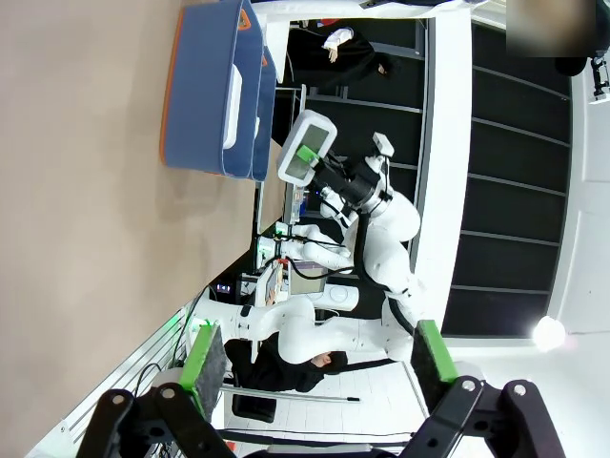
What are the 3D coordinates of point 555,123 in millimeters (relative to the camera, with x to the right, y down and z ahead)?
(3479, -1534, 3735)

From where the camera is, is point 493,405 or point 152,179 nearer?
point 493,405

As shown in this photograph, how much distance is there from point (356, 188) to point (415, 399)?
10.635 ft

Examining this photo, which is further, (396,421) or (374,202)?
(396,421)

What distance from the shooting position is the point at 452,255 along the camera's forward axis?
161.16 inches

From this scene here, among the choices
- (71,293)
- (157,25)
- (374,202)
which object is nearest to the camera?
(71,293)

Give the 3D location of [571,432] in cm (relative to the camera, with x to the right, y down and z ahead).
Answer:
(266.0, 197.7, 226.5)

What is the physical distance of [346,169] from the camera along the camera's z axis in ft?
2.187

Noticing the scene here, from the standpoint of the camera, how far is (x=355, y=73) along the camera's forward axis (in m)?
2.613

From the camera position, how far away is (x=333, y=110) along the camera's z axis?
415.1 cm

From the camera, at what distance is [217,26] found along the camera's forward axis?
409 millimetres

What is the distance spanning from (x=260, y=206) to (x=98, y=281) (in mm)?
1604

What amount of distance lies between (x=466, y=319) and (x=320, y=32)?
3.871 metres

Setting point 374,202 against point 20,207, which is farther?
point 374,202

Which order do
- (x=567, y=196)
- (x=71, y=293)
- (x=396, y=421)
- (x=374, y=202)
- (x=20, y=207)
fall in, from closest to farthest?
(x=20, y=207) → (x=71, y=293) → (x=374, y=202) → (x=396, y=421) → (x=567, y=196)

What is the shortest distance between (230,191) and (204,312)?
417mm

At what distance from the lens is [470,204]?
403.1cm

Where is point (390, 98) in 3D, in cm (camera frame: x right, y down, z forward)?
(108.4, -171.0, 406.0)

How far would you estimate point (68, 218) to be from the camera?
26.5 centimetres

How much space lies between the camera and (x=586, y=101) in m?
3.312

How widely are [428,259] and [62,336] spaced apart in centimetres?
426.6

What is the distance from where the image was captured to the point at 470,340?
4.234 meters

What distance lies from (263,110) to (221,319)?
0.622 meters
